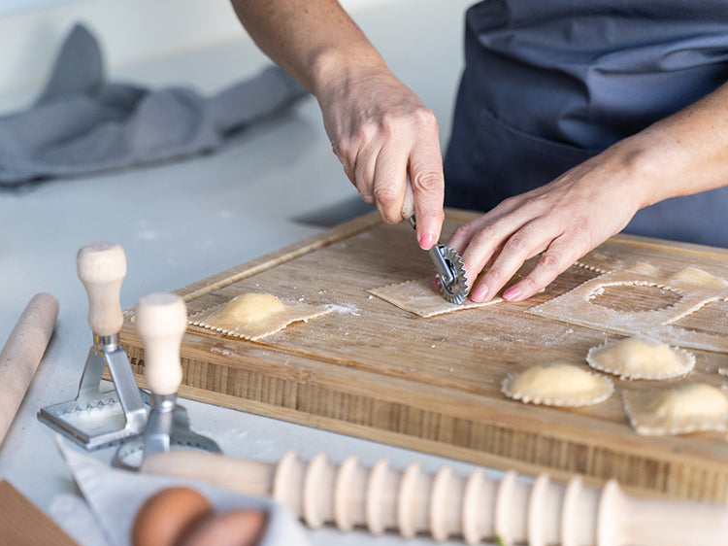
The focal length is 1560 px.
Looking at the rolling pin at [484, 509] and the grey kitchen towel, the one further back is the grey kitchen towel.
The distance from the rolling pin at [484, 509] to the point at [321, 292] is 36 cm.
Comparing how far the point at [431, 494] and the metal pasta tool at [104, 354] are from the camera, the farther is the metal pasta tool at [104, 354].
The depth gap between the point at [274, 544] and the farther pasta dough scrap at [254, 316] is 31 cm.
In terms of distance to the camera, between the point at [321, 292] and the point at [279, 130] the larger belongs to the point at [279, 130].
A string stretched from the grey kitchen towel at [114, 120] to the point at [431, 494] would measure 106 cm.
